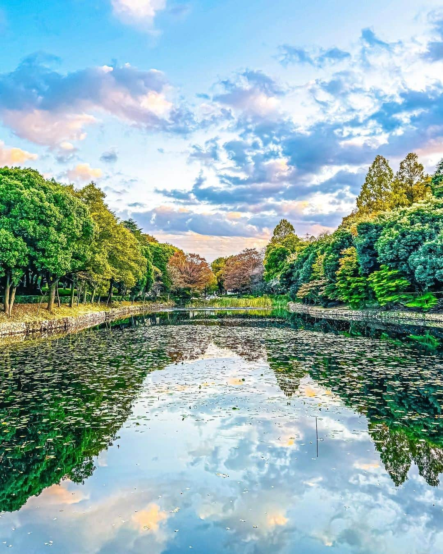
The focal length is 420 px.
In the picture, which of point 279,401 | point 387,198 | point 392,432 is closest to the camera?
point 392,432

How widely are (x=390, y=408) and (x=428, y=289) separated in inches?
1187

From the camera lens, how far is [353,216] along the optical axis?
201 feet

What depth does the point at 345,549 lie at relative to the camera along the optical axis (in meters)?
5.15

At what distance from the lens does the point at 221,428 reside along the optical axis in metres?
9.34

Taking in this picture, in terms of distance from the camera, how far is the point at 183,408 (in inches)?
430

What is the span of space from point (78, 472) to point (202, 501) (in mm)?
2401

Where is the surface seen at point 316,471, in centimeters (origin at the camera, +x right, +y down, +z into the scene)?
(161, 330, 715)

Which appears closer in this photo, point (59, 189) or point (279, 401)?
point (279, 401)

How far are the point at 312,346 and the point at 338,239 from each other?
31.2 meters

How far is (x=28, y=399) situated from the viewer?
1148 centimetres

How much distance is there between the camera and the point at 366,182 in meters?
56.7

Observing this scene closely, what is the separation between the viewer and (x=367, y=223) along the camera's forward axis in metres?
41.4

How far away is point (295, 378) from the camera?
14.3 m

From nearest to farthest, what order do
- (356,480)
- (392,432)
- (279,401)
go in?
1. (356,480)
2. (392,432)
3. (279,401)

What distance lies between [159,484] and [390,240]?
33.4 m

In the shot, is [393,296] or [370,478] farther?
[393,296]

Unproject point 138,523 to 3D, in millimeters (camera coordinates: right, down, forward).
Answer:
(-1128, 3349, 5707)

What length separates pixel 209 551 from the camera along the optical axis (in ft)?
16.7

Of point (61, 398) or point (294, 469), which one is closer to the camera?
point (294, 469)

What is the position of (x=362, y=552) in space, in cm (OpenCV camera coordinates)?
(171, 333, 510)

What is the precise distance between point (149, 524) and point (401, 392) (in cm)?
874

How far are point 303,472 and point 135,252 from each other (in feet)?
160
